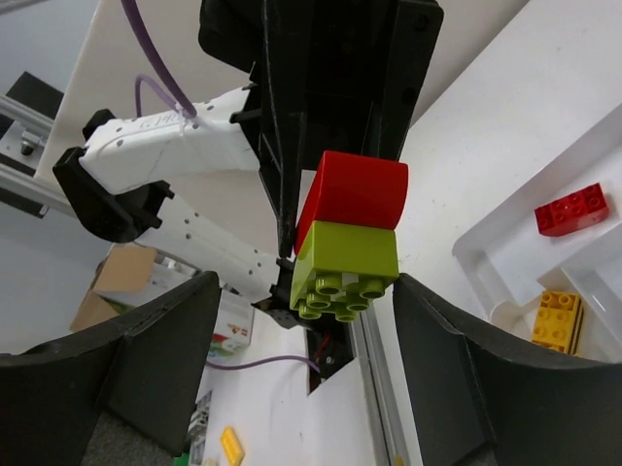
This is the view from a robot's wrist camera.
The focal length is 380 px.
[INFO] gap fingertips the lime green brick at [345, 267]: 24 millimetres.
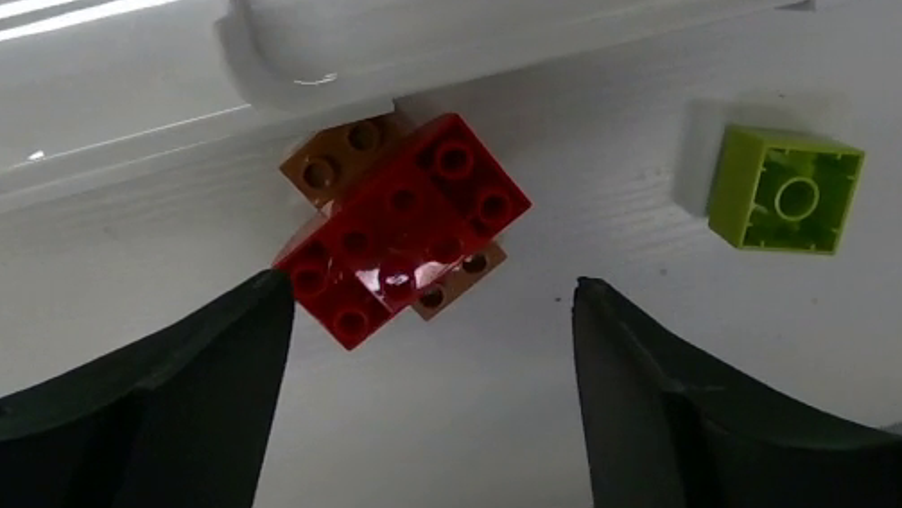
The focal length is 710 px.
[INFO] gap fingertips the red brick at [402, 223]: 32 millimetres.
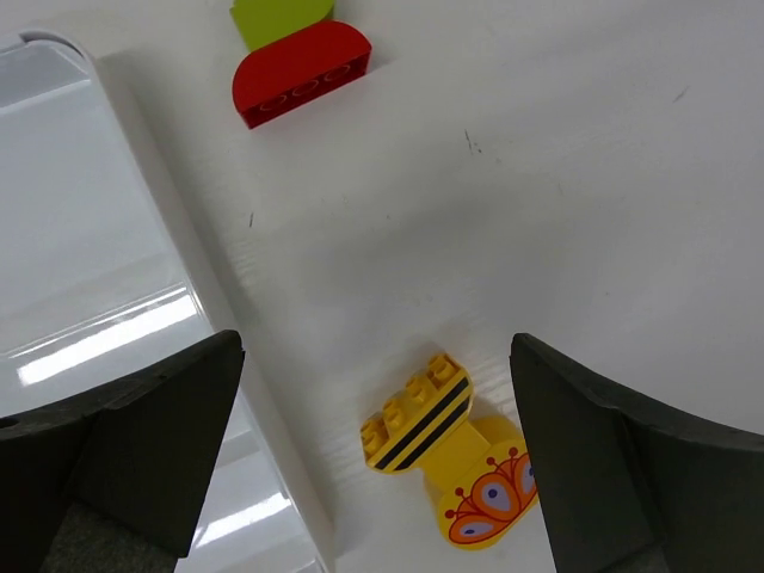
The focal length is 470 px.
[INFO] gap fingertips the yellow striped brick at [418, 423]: 82 millimetres.
